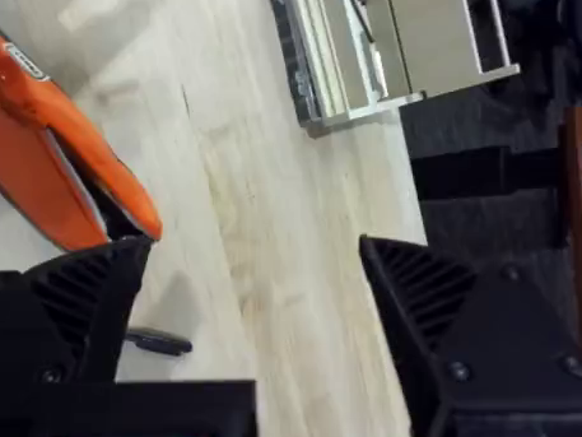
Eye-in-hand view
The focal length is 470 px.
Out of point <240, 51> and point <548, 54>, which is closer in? point <240, 51>
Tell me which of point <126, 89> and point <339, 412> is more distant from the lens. point <339, 412>
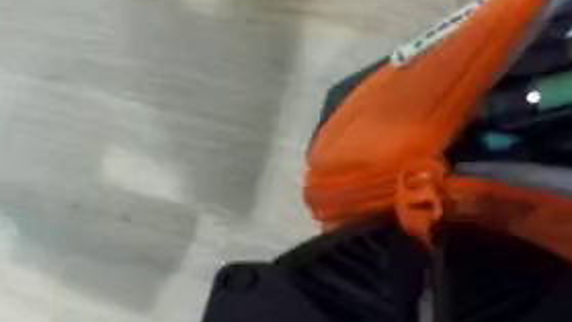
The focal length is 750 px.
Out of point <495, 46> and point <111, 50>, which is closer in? point <495, 46>
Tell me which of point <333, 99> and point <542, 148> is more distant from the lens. point <333, 99>
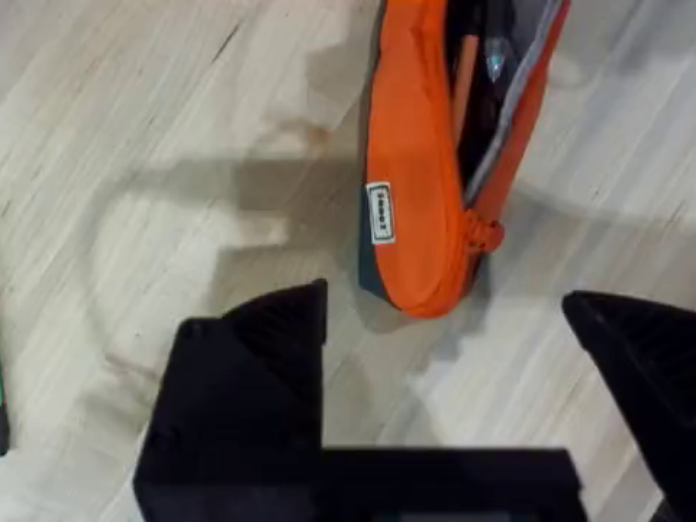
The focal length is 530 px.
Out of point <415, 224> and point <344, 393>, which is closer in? point <415, 224>
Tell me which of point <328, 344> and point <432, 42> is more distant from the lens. point <328, 344>
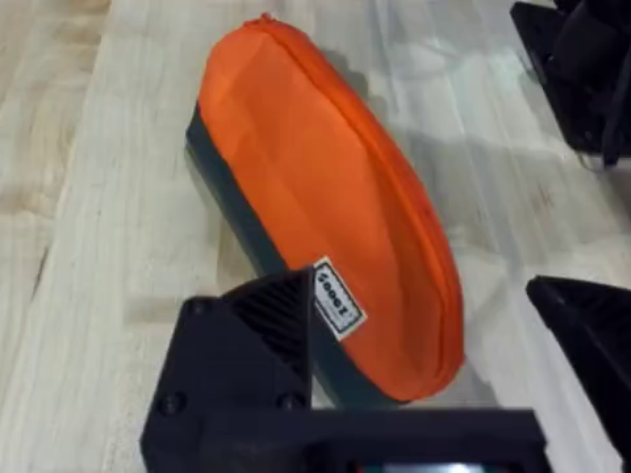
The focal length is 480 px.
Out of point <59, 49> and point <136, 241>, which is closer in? point <136, 241>
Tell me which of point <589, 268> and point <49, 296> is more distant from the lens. point <589, 268>
